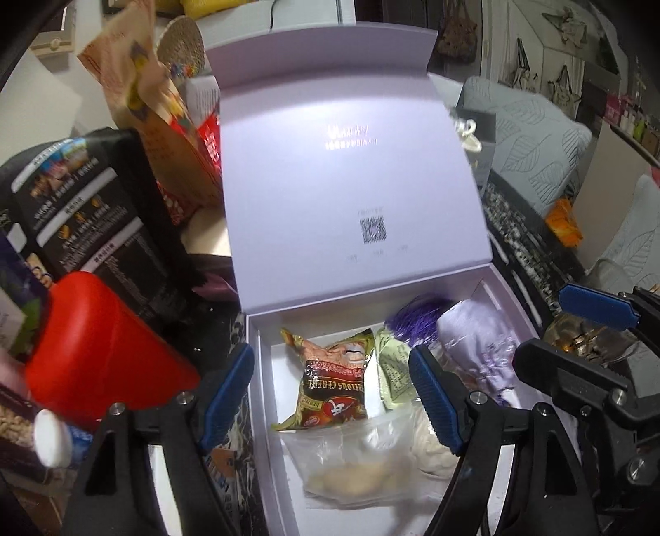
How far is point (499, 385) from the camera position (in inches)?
4.87

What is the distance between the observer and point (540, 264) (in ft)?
0.87

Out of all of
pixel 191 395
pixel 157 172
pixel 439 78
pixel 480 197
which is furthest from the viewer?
pixel 480 197

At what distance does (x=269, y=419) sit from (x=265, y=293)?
0.316 feet

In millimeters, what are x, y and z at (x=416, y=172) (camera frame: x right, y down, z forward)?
(75, -91, 193)

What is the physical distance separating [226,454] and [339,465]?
92mm

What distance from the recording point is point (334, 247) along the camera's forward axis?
0.19 metres

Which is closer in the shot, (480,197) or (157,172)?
(157,172)

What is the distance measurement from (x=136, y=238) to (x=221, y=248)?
8.4 cm

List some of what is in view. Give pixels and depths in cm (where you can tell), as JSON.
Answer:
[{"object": "green sachet", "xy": [394, 371], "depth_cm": 18.3}, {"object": "open lilac gift box", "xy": [264, 412], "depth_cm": 16.1}, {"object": "brown snack packet", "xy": [330, 384], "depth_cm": 15.4}, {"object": "lilac embroidered drawstring pouch", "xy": [474, 346], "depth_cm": 14.1}, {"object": "red container", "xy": [91, 351]}]

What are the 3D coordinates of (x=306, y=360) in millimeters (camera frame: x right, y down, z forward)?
(-15, 54, 164)

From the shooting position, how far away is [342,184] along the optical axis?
190 mm

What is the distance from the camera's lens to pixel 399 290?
0.20 metres

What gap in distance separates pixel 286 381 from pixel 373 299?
0.336ft

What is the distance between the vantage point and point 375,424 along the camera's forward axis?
17.7cm

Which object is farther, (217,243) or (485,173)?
(485,173)

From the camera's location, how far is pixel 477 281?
0.701 feet

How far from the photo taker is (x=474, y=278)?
0.21m
